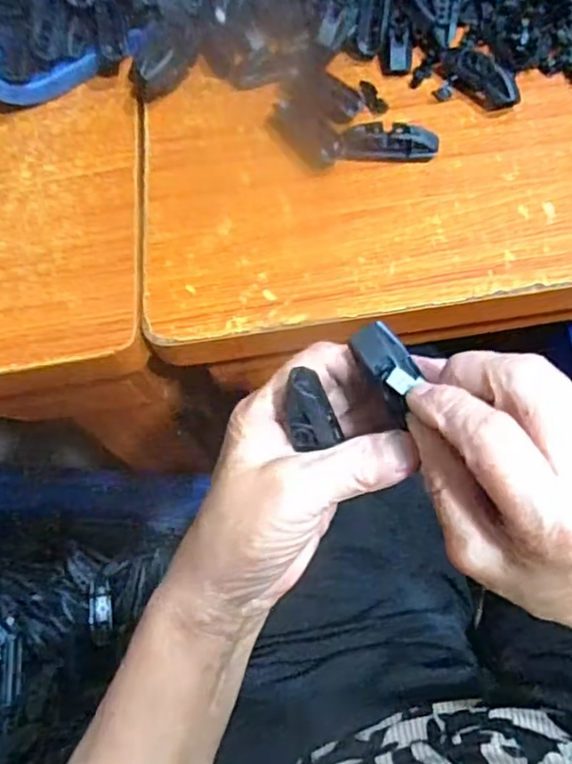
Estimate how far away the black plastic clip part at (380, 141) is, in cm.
45.5
